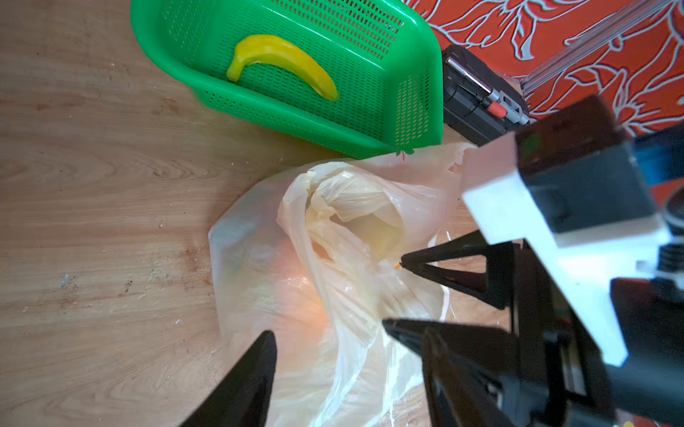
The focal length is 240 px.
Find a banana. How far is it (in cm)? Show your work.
Position in the image: (260, 49)
Edge pixels: (234, 54), (326, 73)
Size in the image = sqrt((326 - 234)^2 + (73 - 54)^2) = 94 px
Physical size: about 12.9 cm
Depth = focal length * physical size / size in the image = 240 * 12.9 / 94 = 32.9 cm
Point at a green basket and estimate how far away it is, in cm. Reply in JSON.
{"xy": [371, 42], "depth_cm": 43.0}
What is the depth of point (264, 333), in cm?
8.8
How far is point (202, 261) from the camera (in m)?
0.278
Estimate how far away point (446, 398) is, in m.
0.072
